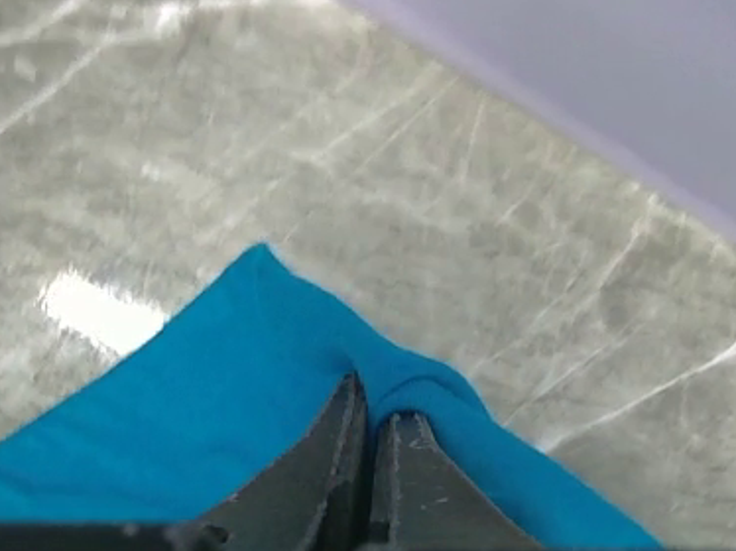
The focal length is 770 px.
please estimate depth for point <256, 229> ~296 mm
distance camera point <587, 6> ~252 mm
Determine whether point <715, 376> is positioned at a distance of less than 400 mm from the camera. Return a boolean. true
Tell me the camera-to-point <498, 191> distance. ~313 mm
